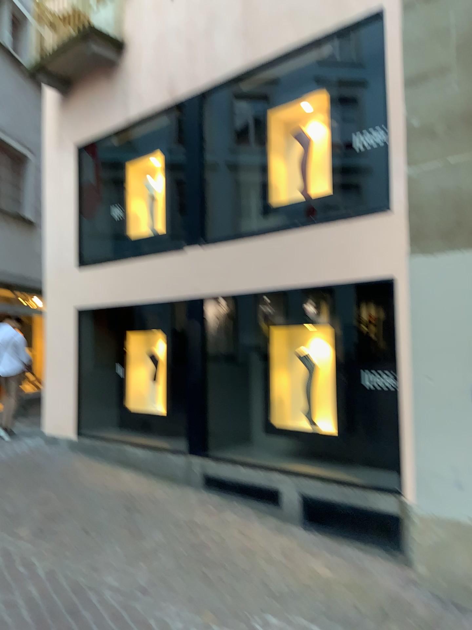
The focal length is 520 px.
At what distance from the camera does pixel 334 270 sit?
175 inches

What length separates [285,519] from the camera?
4.64 meters

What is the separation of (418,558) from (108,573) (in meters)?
2.21

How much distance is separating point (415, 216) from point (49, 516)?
157 inches

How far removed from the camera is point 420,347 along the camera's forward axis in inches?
149

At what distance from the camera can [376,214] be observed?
4262mm

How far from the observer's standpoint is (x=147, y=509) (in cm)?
490

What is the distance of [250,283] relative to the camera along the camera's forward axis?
4988 millimetres

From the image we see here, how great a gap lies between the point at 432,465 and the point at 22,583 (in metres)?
2.93

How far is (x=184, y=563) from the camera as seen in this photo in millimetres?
3939

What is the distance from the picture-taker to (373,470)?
4.50 m

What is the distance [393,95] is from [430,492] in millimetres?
3001

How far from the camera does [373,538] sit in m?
4.16

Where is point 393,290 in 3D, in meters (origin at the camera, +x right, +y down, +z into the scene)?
(1.19, -0.13, 3.93)

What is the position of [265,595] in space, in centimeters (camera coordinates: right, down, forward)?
(21, 194, 352)

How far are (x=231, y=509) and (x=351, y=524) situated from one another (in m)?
1.17

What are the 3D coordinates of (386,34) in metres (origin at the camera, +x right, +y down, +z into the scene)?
(1.23, -2.23, 4.25)
